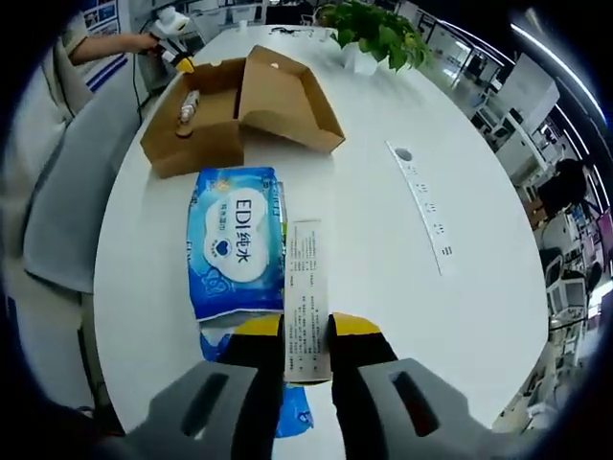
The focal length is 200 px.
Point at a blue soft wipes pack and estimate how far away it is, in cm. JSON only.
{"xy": [235, 240], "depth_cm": 20.9}
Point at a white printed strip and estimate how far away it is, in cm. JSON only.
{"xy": [307, 356], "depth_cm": 9.3}
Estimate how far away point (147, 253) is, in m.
0.218
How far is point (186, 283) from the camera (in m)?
0.213
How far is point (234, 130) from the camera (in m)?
0.233
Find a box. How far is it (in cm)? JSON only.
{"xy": [264, 91], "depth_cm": 29.6}
